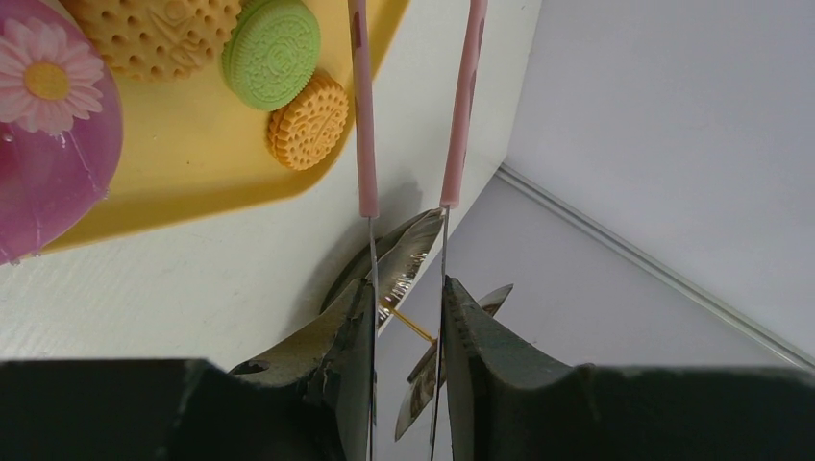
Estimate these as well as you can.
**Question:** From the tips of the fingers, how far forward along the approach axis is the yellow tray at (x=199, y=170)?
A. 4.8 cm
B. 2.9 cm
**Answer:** A

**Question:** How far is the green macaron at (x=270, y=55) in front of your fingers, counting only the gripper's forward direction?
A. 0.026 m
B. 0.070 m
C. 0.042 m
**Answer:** B

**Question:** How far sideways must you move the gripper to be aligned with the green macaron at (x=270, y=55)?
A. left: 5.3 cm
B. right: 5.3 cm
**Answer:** A

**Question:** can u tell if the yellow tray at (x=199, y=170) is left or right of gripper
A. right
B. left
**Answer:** B

